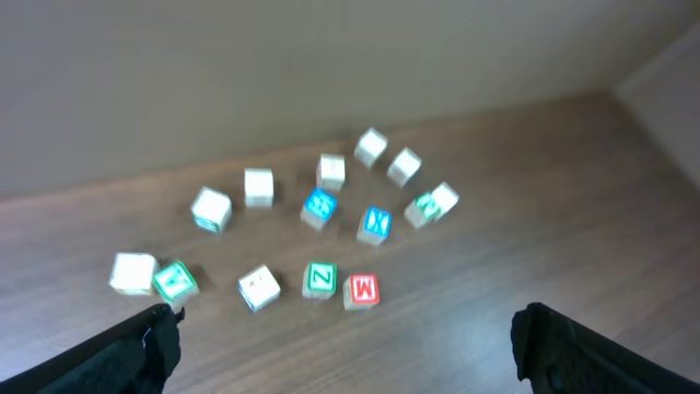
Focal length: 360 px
Is the breadth of the pale wooden cube at (135, 268) smaller than 0.09m? Reply YES or NO. YES.
